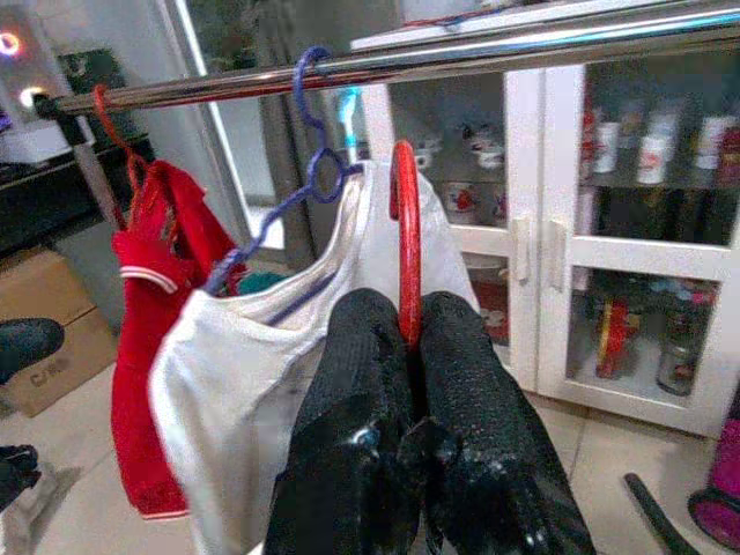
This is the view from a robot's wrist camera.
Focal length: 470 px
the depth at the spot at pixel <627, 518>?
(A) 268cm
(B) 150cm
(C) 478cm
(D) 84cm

D

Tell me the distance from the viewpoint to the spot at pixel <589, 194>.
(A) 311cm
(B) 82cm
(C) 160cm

B

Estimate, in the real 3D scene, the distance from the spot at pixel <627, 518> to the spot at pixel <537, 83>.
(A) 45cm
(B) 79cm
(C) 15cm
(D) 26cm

B

